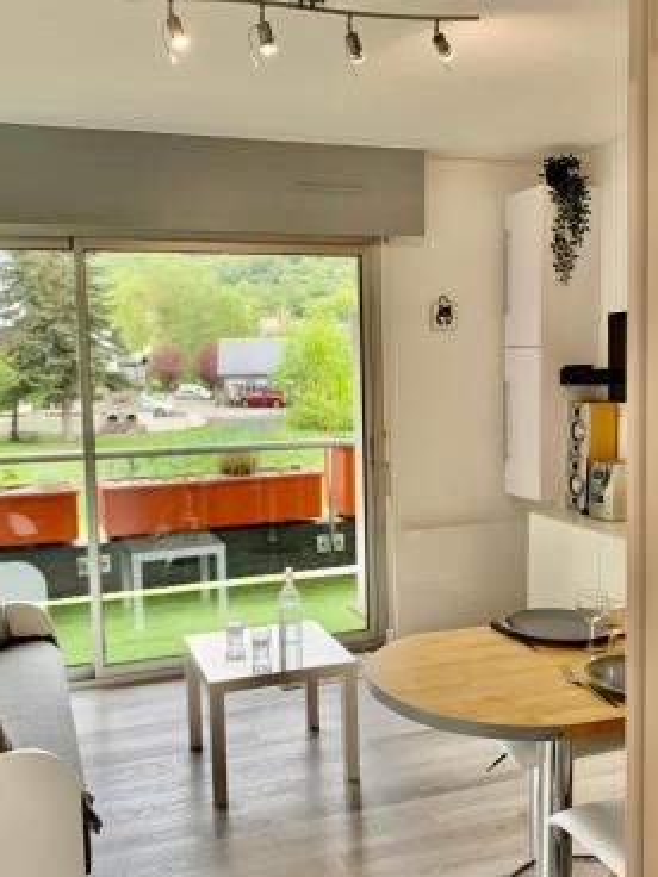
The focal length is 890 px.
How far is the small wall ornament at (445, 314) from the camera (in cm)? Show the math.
Edge pixels: (443, 294), (443, 330)
True span ≈ 20.0 cm
Span in pixels = 330 - 294 = 36 px
Distance = focal length × true span / span in pixels = 890 × 20.0 / 36 = 494.4 cm
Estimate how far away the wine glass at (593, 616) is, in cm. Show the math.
Edge pixels: (590, 587), (594, 646)
True span ≈ 16.4 cm
Span in pixels = √((594 - 590)² + (646 - 587)²) = 59 px
Distance = focal length × true span / span in pixels = 890 × 16.4 / 59 = 247.4 cm
